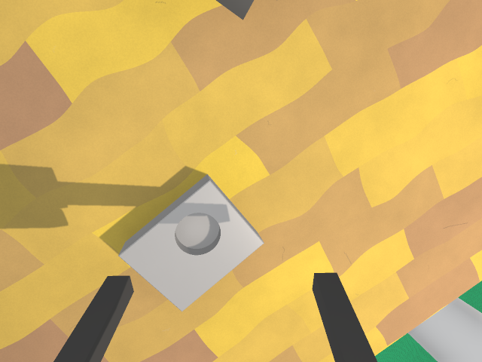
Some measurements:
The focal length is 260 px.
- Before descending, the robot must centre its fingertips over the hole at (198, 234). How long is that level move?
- about 1.0 cm
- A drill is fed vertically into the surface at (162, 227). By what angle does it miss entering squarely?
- about 1 degree
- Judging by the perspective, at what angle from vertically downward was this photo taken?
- about 17 degrees
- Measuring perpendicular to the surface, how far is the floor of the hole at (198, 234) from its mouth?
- about 0.8 cm
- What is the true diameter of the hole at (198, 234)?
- about 2.6 cm
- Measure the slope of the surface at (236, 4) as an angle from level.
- about 90 degrees
